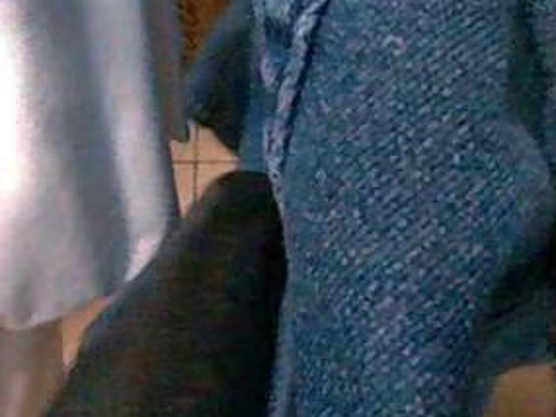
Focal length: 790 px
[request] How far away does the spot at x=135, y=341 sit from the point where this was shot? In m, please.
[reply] Approx. 0.067 metres.
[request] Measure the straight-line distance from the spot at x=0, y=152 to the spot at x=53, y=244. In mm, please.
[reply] Approx. 48 millimetres.
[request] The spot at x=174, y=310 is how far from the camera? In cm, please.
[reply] Approx. 6.8 centimetres.
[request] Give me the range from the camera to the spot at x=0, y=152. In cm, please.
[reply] Approx. 30.1 centimetres.
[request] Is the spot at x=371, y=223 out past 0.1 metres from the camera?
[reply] No.
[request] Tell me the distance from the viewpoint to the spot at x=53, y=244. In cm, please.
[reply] Approx. 33.3 centimetres.
